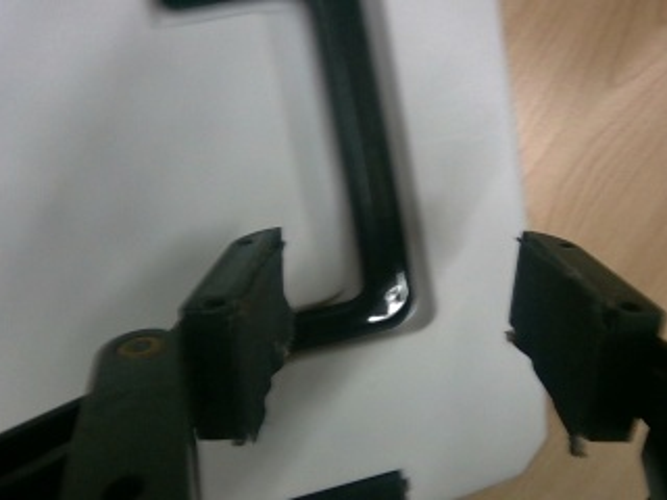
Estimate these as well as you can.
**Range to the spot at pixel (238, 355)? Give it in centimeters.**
7.2 cm

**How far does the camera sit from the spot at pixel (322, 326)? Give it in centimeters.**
13.4 cm

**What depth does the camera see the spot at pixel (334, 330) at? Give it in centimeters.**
13.4 cm

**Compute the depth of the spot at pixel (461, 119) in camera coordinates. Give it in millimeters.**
126 mm

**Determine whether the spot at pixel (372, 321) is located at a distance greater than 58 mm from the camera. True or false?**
true

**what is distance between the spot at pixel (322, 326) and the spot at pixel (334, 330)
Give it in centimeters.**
0.4 cm

